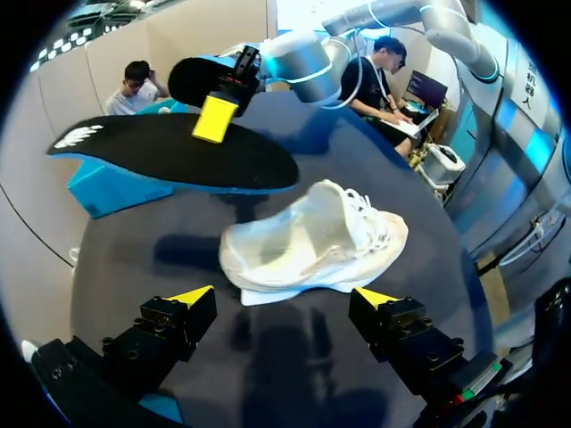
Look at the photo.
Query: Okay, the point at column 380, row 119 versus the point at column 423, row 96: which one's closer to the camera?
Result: The point at column 380, row 119.
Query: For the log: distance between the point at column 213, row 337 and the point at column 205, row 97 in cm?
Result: 31.5 cm.
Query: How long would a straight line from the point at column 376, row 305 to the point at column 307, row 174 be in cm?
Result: 36.3 cm.
